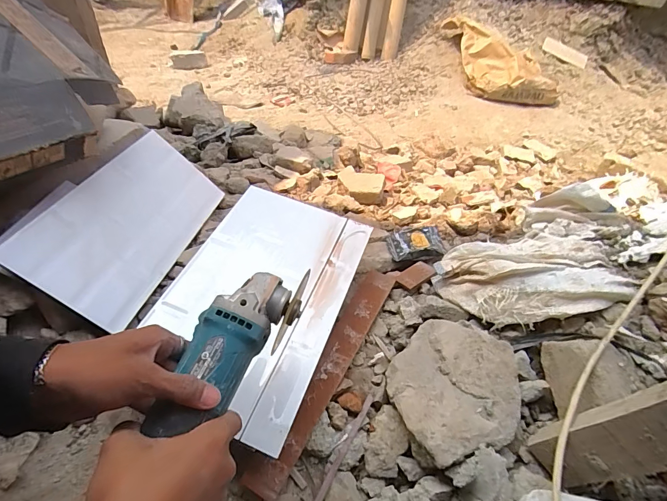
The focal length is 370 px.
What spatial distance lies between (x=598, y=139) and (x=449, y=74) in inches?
25.32

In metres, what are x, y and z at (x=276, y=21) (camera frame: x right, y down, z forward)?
(-0.302, -1.194, 1.908)

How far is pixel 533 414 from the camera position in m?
0.520

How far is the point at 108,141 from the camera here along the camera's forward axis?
76.9 cm

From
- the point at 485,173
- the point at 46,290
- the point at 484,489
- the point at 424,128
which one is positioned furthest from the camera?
the point at 424,128

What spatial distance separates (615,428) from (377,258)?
442mm

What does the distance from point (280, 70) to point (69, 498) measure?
1.664 meters

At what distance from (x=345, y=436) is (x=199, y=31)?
8.470ft

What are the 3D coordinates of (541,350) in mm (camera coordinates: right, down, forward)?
(300, 145, 550)

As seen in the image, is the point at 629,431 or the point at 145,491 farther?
the point at 629,431

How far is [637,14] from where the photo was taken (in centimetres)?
175.0

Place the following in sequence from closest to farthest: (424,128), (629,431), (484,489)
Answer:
(629,431), (484,489), (424,128)

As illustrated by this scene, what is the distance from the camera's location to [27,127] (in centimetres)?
49.3

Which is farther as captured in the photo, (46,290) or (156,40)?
(156,40)

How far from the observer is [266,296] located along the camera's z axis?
380 millimetres

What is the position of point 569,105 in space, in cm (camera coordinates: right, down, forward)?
(96.8, -59.9, 156.2)

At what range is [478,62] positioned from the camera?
1564 millimetres

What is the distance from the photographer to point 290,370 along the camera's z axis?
0.495 meters

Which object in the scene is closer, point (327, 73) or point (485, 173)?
point (485, 173)

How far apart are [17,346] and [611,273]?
2.340 feet

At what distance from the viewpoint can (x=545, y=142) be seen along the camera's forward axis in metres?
1.382

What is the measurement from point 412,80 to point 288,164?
2.818 feet

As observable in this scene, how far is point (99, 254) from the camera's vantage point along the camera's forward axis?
1.872 ft
